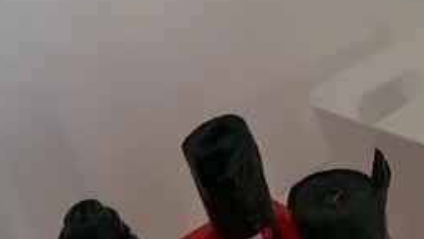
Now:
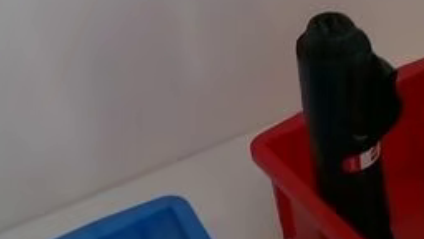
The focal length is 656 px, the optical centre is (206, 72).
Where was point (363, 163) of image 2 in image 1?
out of view
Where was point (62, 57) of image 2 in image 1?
out of view
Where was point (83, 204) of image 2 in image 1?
out of view
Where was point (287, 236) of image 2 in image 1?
out of view
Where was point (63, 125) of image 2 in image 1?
out of view
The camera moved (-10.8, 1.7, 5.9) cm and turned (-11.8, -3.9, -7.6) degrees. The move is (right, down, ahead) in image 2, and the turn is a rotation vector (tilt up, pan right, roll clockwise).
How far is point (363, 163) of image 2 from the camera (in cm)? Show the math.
Match in image 1: out of view, so can't triangulate
Depth by eye ≈ 33.8 cm
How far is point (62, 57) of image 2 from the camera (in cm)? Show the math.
Match in image 1: out of view, so can't triangulate
Depth by eye ≈ 42.7 cm
